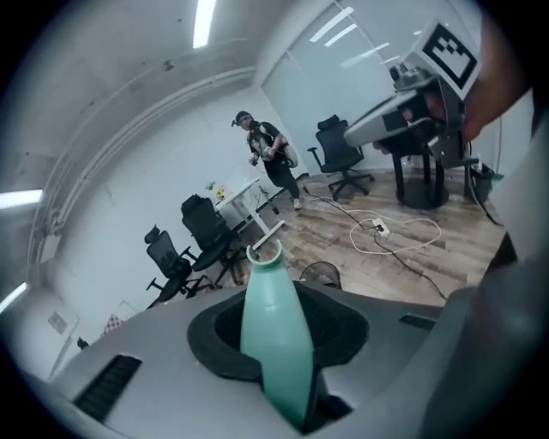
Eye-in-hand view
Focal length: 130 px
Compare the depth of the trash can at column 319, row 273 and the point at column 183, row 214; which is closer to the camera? The trash can at column 319, row 273
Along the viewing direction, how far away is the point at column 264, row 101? About 2.3 m
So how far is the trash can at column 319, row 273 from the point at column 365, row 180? About 1.5 m
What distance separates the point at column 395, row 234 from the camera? About 0.8 m
